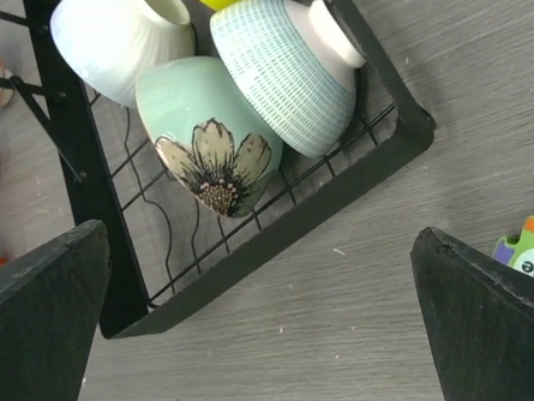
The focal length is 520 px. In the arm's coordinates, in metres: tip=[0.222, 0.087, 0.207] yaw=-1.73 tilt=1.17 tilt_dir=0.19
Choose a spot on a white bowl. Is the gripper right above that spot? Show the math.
White bowl: pixel (121, 31)
Spot straight below the gripper: (481, 249)
Offset right in the image ~ -0.204 m
Offset up in the image ~ 0.156 m
Image right, in the arm's axes = (cos(yaw), sin(yaw)) = (cos(-1.73), sin(-1.73)) = (-0.159, -0.987)
Image up, in the arm's axes = (-sin(yaw), cos(yaw)) = (0.987, -0.159)
Move = offset right * image right + offset up * image up = -0.204 * (-0.159, -0.987) + 0.156 * (0.987, -0.159) = (0.186, 0.177) m
Goal = tip + move = (0.222, 0.087) + (0.186, 0.177) = (0.408, 0.264) m
Distance to move = sqrt(0.186**2 + 0.177**2) = 0.257 m
Lined up (within 0.02 m)? 0.257 >= 0.02, so no
